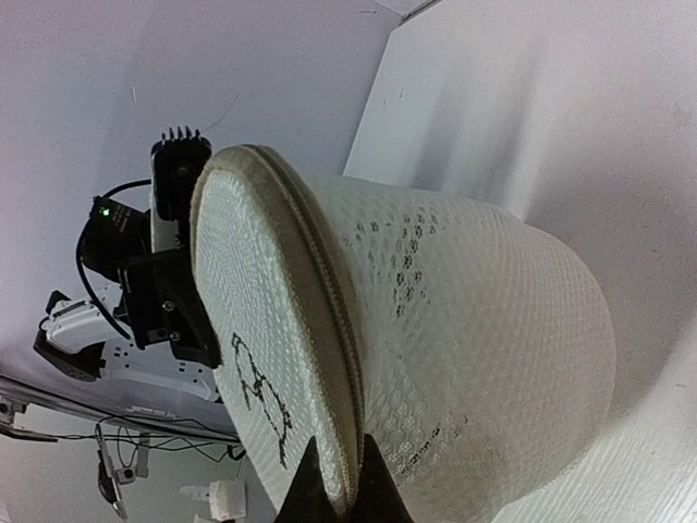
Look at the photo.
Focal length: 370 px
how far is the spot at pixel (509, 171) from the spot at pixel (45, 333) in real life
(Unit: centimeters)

59.7 cm

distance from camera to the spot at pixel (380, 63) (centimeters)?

72.3 cm

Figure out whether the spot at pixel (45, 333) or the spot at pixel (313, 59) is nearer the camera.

the spot at pixel (45, 333)

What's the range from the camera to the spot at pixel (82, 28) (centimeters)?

52.0 cm

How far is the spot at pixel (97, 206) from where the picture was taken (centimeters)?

26.1 cm

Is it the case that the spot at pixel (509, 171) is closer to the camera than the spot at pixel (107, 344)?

yes

